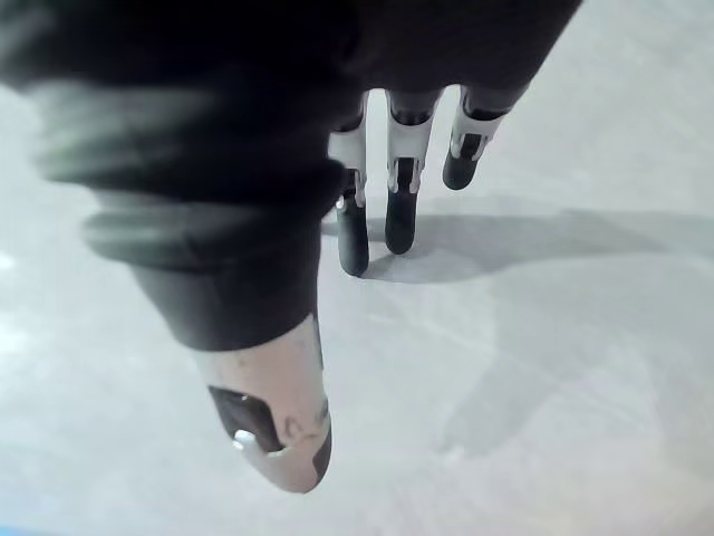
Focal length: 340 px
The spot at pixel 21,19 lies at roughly 0.030 meters from the camera.
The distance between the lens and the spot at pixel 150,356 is 0.135 meters.
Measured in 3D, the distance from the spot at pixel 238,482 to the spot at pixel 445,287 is 0.120 meters.
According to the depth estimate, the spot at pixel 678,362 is 0.170 meters from the camera.
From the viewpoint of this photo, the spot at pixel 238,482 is 0.127 meters away.
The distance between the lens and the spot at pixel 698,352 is 0.173 meters.
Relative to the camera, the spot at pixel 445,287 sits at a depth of 0.162 meters.
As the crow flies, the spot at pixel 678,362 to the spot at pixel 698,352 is 0.016 meters.
